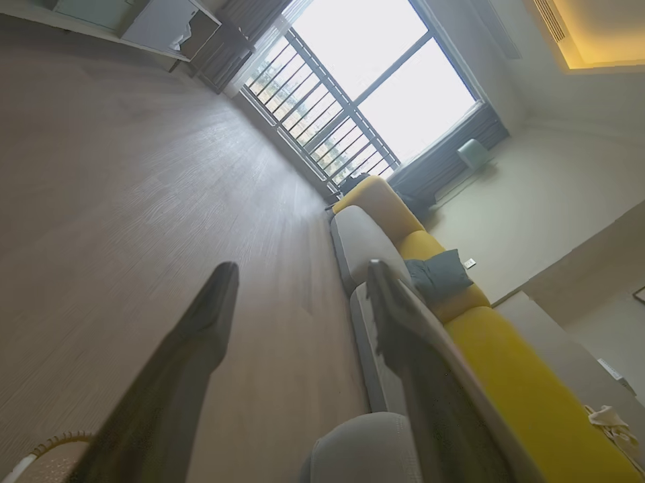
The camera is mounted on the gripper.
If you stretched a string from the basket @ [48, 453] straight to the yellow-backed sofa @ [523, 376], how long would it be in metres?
around 1.68 m
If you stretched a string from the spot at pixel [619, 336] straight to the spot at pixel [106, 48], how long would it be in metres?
around 3.14 m
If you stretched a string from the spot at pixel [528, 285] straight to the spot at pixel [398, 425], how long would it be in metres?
around 1.82 m
